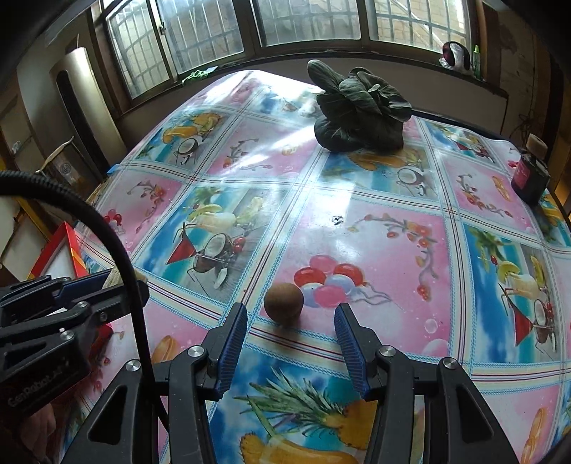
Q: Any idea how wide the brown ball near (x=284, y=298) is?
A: 2.2 centimetres
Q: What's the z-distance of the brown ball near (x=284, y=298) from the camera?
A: 11.8 centimetres
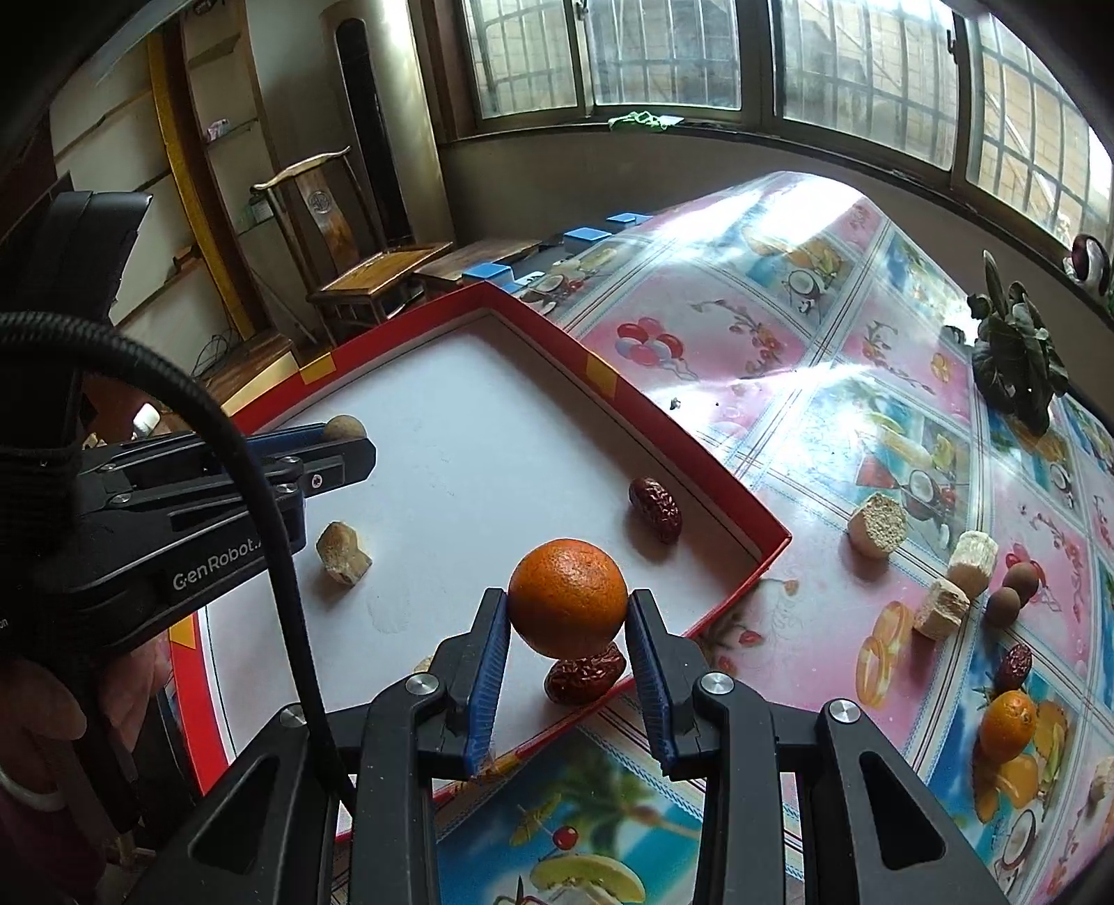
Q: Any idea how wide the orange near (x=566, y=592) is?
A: 3.2 centimetres
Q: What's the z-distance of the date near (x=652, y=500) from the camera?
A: 17.6 centimetres
